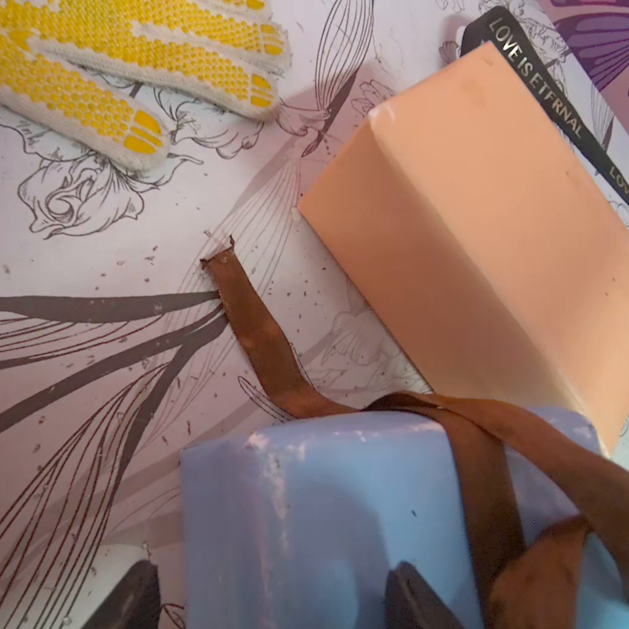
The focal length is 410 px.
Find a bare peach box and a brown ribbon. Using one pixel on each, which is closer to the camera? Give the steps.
Bare peach box: pixel (461, 215), depth ≈ 17.0 cm
Brown ribbon: pixel (622, 499), depth ≈ 10.3 cm
Comparison: 10.3 < 17.0
Closer to the camera: brown ribbon
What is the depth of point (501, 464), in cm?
11.6
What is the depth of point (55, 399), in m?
0.151
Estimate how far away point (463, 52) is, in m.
0.323
